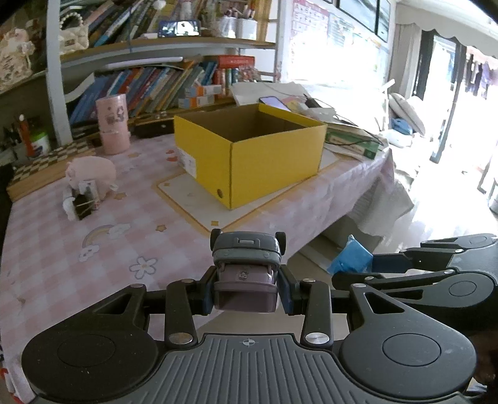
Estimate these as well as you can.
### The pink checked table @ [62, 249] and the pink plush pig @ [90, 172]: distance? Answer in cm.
Best guess: 15.1 cm.

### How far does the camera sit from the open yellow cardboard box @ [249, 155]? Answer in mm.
Roughly 345 mm.

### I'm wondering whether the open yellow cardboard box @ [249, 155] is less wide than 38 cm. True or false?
True

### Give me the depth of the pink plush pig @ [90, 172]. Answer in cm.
35.4 cm, roughly.

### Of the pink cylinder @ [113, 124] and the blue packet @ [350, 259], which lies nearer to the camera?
Closer: the blue packet

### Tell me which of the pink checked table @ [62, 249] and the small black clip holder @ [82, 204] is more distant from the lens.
That would be the small black clip holder.

